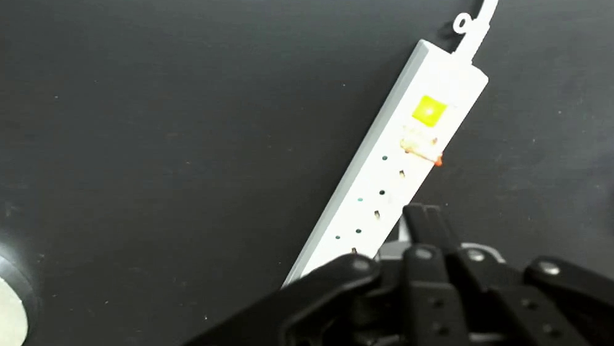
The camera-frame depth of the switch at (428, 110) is 324 millimetres.
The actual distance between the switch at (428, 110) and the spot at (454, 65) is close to 35 millimetres.
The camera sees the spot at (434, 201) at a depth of 402 millimetres.
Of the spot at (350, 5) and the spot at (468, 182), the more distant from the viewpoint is the spot at (468, 182).
